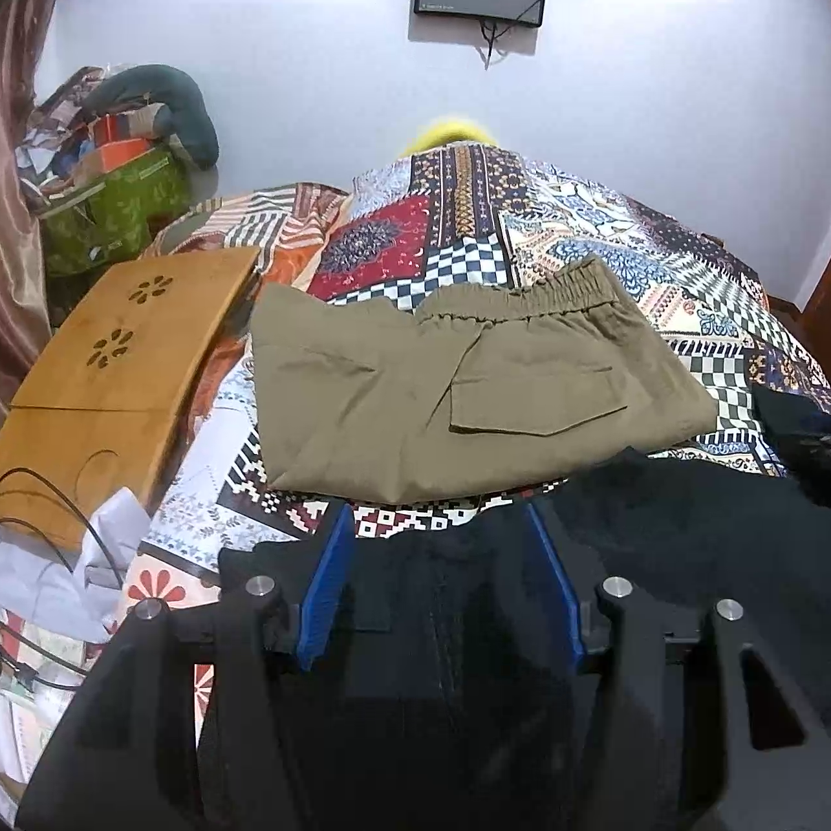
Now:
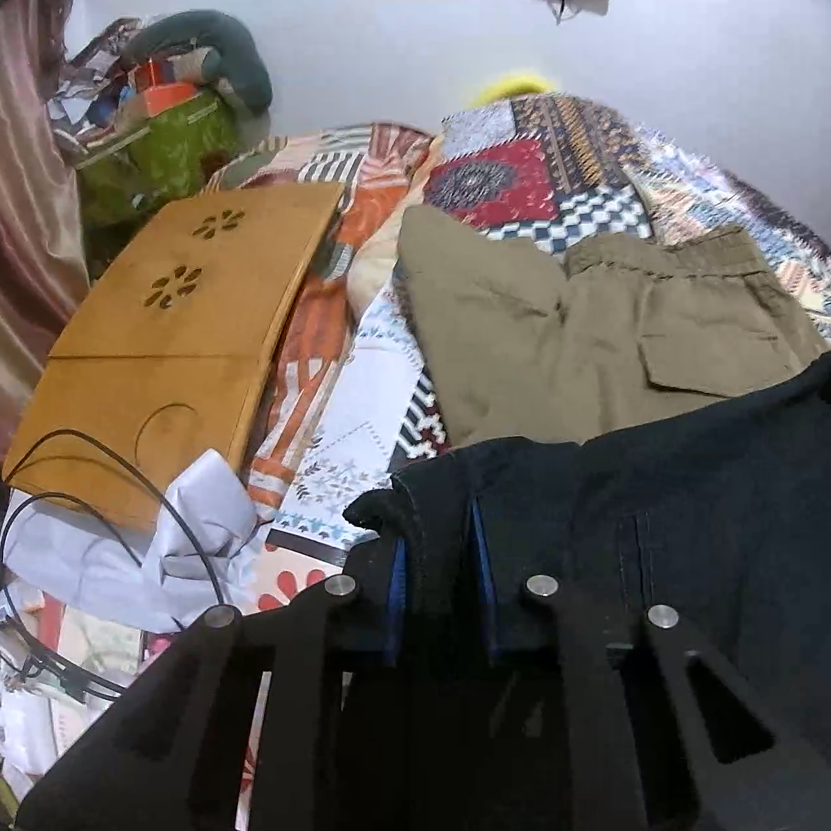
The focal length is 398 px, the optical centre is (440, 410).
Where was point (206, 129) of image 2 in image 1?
[157, 184]
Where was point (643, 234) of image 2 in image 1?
[501, 280]
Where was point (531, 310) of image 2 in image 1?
[359, 367]
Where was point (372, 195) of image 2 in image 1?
[289, 256]
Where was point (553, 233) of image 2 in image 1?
[413, 289]
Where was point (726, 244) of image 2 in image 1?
[574, 279]
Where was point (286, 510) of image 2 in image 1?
[151, 528]
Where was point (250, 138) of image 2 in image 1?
[198, 192]
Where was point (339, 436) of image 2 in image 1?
[190, 476]
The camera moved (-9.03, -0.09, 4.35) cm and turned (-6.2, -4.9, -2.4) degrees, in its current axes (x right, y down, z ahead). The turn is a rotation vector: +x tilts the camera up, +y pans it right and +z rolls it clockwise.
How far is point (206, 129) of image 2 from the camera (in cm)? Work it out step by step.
Same point in image 1: (157, 184)
Lens distortion: too large to triangulate
Depth by eye ≈ 84.6 cm
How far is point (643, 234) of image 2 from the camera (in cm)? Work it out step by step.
Same point in image 1: (501, 280)
Lens distortion: too large to triangulate
Depth by eye ≈ 30.1 cm
